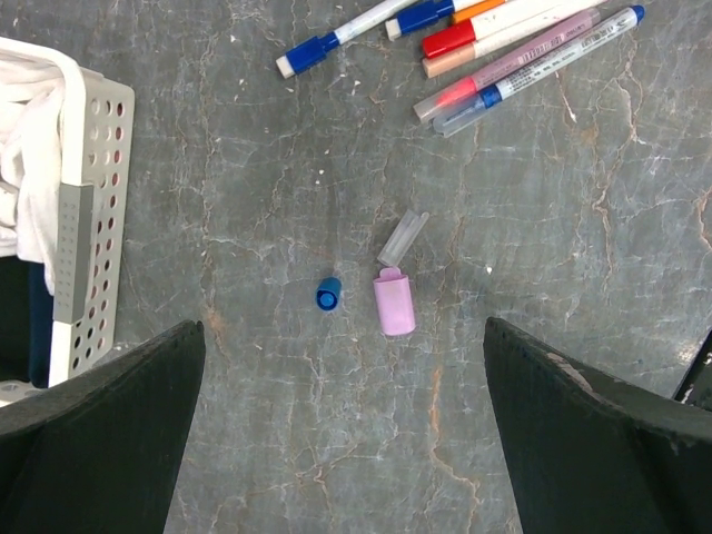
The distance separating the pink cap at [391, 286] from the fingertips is 173 millimetres.
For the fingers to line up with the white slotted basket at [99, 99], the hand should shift 139 millimetres left.
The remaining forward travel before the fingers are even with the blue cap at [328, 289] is 107 millimetres.
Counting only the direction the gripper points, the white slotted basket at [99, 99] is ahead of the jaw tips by 168 millimetres.
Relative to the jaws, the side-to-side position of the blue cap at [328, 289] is 10 millimetres left.
